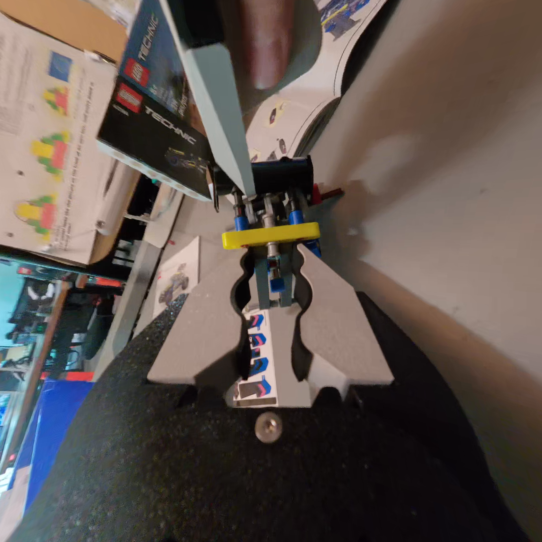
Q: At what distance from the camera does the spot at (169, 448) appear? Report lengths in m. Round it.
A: About 0.05 meters.
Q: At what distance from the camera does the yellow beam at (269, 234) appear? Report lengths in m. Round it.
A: About 0.13 meters.
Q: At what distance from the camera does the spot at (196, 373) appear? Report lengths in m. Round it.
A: About 0.06 meters.
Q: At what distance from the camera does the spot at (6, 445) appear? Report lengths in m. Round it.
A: About 1.36 meters.
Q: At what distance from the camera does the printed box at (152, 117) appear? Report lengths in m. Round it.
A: About 0.25 meters.
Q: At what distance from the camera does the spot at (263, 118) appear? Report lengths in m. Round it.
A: About 0.25 meters.
